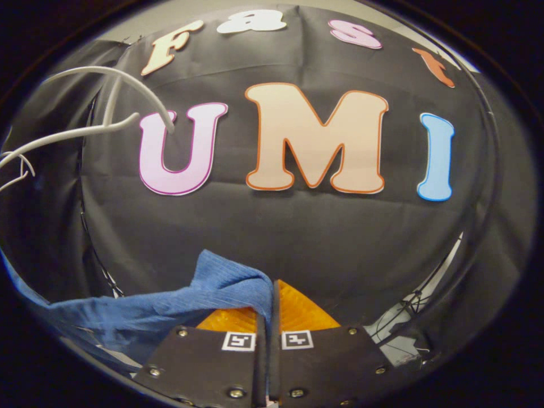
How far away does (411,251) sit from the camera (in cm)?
42.4

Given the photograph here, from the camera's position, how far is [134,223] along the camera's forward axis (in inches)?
18.04

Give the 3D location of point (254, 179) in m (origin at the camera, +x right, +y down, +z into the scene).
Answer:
(-0.042, -0.065, 0.425)

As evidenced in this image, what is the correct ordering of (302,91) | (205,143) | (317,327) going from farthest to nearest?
(205,143) → (302,91) → (317,327)

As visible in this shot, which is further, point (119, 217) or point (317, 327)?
point (119, 217)

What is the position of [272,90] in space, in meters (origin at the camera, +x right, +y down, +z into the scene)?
(0.004, -0.316, 0.362)

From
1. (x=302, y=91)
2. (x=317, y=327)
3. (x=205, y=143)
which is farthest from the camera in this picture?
(x=205, y=143)

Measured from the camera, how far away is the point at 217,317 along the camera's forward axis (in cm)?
8.1

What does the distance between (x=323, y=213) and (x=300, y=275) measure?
0.209m

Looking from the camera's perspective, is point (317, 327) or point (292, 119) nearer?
point (317, 327)

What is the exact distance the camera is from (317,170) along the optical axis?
40.5 cm

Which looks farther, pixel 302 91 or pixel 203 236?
pixel 203 236

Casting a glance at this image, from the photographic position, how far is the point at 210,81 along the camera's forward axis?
382 mm

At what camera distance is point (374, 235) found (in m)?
0.424

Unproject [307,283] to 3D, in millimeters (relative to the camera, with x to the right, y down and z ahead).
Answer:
(106, 261, 472)

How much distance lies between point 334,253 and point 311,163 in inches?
10.51

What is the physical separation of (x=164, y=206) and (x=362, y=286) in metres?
0.654

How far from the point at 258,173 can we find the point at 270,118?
156 mm

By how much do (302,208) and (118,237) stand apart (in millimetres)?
649

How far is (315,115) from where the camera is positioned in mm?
367

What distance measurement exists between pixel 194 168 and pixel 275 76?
34.6cm

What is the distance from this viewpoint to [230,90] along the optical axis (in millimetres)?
383

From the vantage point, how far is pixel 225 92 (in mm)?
387
